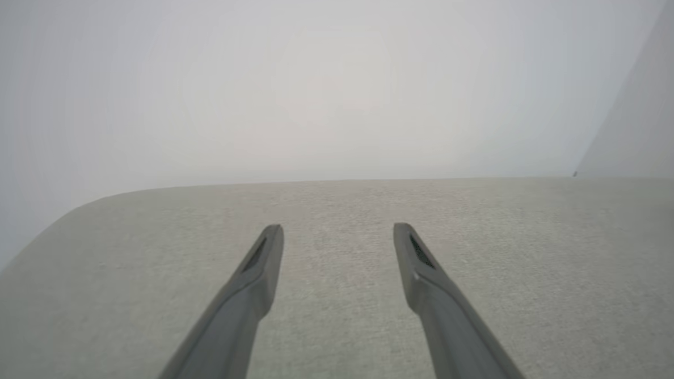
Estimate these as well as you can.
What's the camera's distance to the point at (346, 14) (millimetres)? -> 407 millimeters
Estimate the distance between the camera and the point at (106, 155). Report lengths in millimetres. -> 484 millimeters
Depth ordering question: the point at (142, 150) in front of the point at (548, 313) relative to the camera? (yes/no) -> no
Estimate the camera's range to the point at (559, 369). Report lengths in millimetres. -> 175 millimeters
